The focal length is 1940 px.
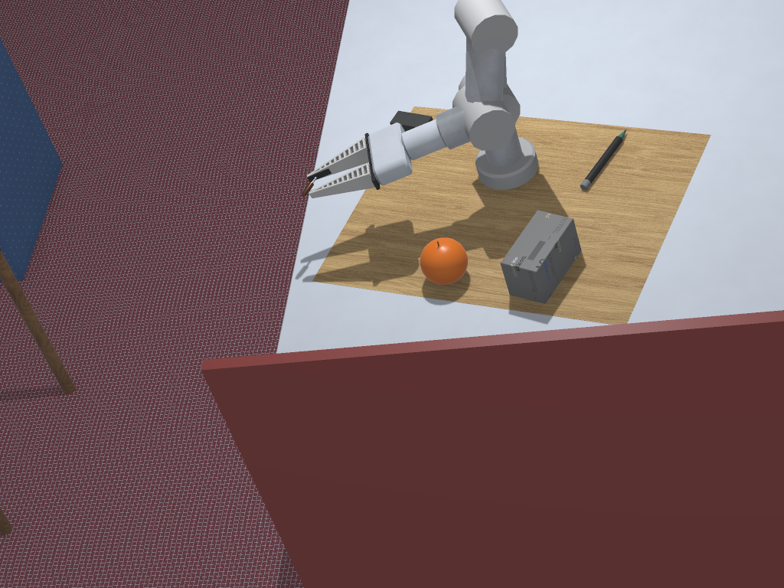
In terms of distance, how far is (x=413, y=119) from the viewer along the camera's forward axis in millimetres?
3358

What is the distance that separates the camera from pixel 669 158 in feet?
10.46

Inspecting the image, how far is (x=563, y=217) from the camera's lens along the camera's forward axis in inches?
119.87

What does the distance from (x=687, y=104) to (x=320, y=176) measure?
63.4 cm

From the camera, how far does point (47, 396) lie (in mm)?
4263

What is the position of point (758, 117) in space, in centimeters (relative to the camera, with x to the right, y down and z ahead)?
(60.3, -29.1, 320.3)

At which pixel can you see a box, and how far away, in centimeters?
[540,256], 299.7 centimeters

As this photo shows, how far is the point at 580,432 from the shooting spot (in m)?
2.80

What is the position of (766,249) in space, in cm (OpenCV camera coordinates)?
(57.5, -6.9, 299.2)

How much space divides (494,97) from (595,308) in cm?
37.2

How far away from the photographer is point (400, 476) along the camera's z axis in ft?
9.60

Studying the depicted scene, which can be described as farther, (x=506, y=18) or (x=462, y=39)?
(x=462, y=39)

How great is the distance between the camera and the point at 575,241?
3063 mm

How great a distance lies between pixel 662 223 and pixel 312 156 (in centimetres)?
165.6

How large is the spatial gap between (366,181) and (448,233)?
0.586ft

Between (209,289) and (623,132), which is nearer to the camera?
(623,132)

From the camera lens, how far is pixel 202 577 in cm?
379.6

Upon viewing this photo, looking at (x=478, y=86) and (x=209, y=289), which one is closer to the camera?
(x=478, y=86)
